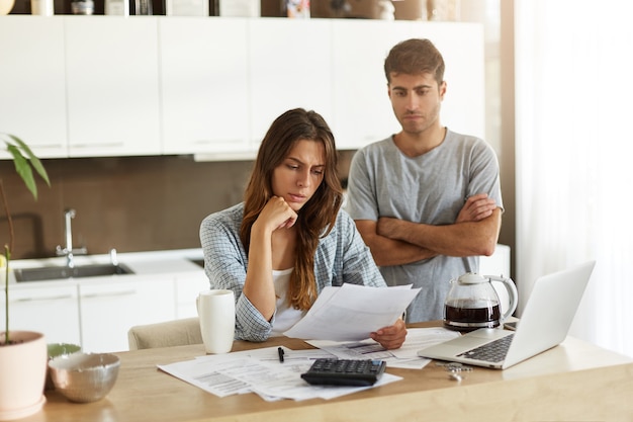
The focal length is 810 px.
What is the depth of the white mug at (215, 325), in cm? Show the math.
Opposite edges: (215, 289), (215, 354)
Physical size ~ 15.6 cm
Apparent size = 354 - 289 = 65 px
Depth = focal length * physical size / apparent size = 810 * 15.6 / 65 = 194.4 cm
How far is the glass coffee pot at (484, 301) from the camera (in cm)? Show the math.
Opposite edges: (445, 302), (517, 302)
Physical size ~ 19.4 cm
Apparent size = 517 - 445 = 72 px
Depth = focal length * physical size / apparent size = 810 * 19.4 / 72 = 218.2 cm
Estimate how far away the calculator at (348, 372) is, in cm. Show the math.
Opposite edges: (302, 373), (381, 376)
Physical size ~ 16.5 cm
Apparent size = sqrt((381 - 302)**2 + (376 - 373)**2) = 79 px
Depth = focal length * physical size / apparent size = 810 * 16.5 / 79 = 169.2 cm
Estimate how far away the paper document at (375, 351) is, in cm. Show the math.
Opposite edges: (317, 348), (458, 332)
Physical size ~ 35.3 cm
Apparent size = sqrt((458 - 317)**2 + (348 - 332)**2) = 142 px
Depth = focal length * physical size / apparent size = 810 * 35.3 / 142 = 201.4 cm
